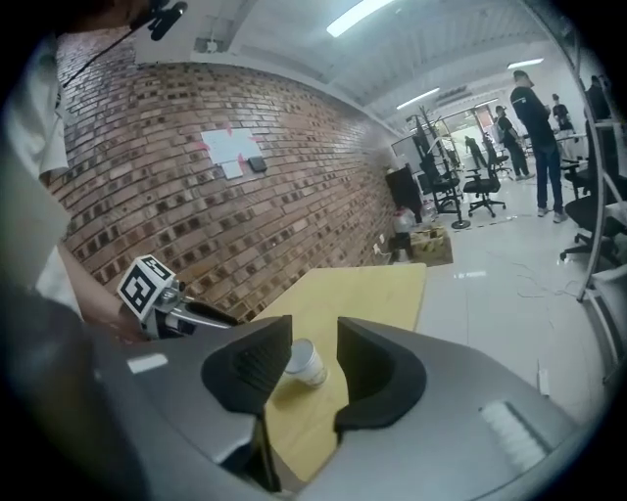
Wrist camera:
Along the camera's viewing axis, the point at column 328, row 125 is 4.3 feet out.
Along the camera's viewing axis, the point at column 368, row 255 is 4.5 feet out.
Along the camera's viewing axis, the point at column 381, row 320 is 1.1 feet out.
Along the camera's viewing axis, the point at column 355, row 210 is 4.4 feet out.
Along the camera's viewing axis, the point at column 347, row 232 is 3.9 feet out.
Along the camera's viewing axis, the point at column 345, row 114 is 5.5 feet out.
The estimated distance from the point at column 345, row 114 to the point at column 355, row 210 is 5.1 feet.
